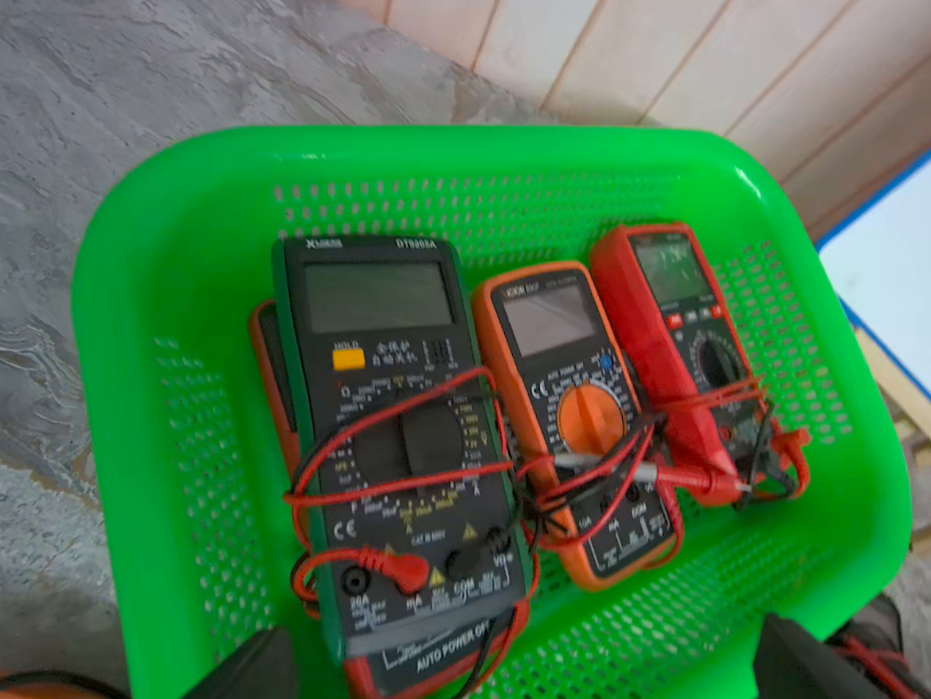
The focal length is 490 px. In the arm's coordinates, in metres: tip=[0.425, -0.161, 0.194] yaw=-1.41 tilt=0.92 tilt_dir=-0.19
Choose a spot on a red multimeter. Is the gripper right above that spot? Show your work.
Red multimeter: pixel (667, 308)
Where the gripper would land: (417, 610)
Error right in the image ≈ 0.145 m
Error up in the image ≈ 0.151 m
Image right, in the arm's axes = (cos(yaw), sin(yaw)) = (cos(-1.41), sin(-1.41)) = (0.160, -0.987)
Image up, in the arm's axes = (-sin(yaw), cos(yaw)) = (0.987, 0.160)
Move = error right × image right + error up × image up = 0.145 × (0.160, -0.987) + 0.151 × (0.987, 0.160) = (0.172, -0.119) m
Target = tip + move = (0.425, -0.161) + (0.172, -0.119) = (0.597, -0.280) m
Distance to move = √(0.172² + (-0.119)²) = 0.209 m
Lined up (within 0.02 m)? 0.209 ≥ 0.02, so no
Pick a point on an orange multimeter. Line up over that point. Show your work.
Orange multimeter: pixel (549, 348)
Where the gripper would land: (417, 610)
Error right in the image ≈ 0.073 m
Error up in the image ≈ 0.121 m
Image right, in the arm's axes = (cos(yaw), sin(yaw)) = (cos(-1.41), sin(-1.41)) = (0.160, -0.987)
Image up, in the arm's axes = (-sin(yaw), cos(yaw)) = (0.987, 0.160)
Move = error right × image right + error up × image up = 0.073 × (0.160, -0.987) + 0.121 × (0.987, 0.160) = (0.131, -0.053) m
Target = tip + move = (0.425, -0.161) + (0.131, -0.053) = (0.556, -0.214) m
Distance to move = √(0.131² + (-0.053)²) = 0.141 m
Lined up already (within 0.02 m)? 0.141 ≥ 0.02, so no
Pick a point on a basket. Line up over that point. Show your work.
Basket: pixel (628, 669)
Where the gripper would land: (417, 610)
Error right in the image ≈ 0.105 m
Error up in the image ≈ -0.028 m
Image right, in the arm's axes = (cos(yaw), sin(yaw)) = (cos(-1.41), sin(-1.41)) = (0.160, -0.987)
Image up, in the arm's axes = (-sin(yaw), cos(yaw)) = (0.987, 0.160)
Move = error right × image right + error up × image up = 0.105 × (0.160, -0.987) + (-0.028) × (0.987, 0.160) = (-0.011, -0.108) m
Target = tip + move = (0.425, -0.161) + (-0.011, -0.108) = (0.414, -0.269) m
Distance to move = √((-0.011)² + (-0.108)²) = 0.109 m
Lined up already (within 0.02 m)? 0.109 ≥ 0.02, so no
